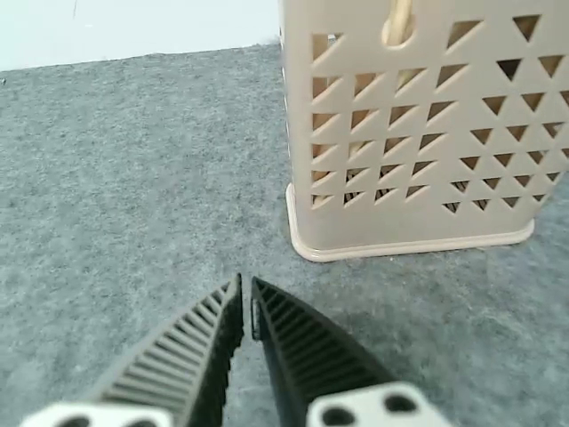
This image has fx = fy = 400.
In camera coordinates, the point at (413, 22) has a depth of 126 millimeters.
In camera coordinates, the basket at (418, 133) has a depth of 157 millimeters.
In camera coordinates, the point at (13, 112) has a depth of 319 millimeters.
In camera coordinates, the point at (169, 410) has a depth of 75 millimeters.
In camera coordinates, the point at (479, 319) has a depth of 190 millimeters.
